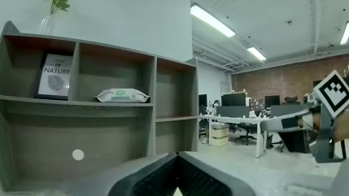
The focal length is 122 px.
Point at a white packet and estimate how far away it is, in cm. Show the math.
Pixel: (122, 94)
Opposite edges: (97, 95), (147, 95)
Span in the image = 147 − 97 = 50 px
Real span ≈ 19.9 cm
Distance = focal length × real span ÷ span in the image = 122 × 19.9 ÷ 50 = 48.6 cm
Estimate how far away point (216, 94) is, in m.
4.76
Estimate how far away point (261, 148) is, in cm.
218.8
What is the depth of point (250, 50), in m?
3.28
